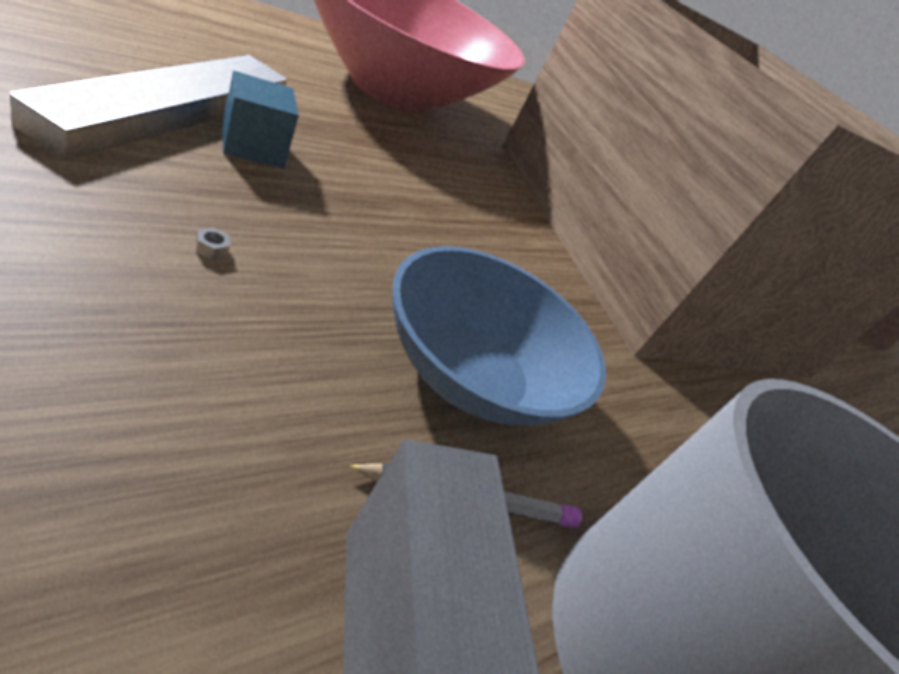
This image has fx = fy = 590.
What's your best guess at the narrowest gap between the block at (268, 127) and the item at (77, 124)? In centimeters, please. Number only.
0.5

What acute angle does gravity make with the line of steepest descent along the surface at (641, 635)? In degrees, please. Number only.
0

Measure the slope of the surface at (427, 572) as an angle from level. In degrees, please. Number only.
0

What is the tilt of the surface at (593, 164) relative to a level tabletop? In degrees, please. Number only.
90

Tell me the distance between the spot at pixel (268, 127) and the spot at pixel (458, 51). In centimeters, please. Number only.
26.5

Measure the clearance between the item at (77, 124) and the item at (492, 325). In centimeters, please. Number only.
15.0

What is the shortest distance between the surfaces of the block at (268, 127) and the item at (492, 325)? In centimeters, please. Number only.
11.0

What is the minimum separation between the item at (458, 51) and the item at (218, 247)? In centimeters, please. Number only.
20.0

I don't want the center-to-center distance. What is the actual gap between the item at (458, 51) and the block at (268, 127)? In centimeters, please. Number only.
8.5

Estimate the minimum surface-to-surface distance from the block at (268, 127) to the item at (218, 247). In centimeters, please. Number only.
7.7

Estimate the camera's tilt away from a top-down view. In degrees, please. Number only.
53

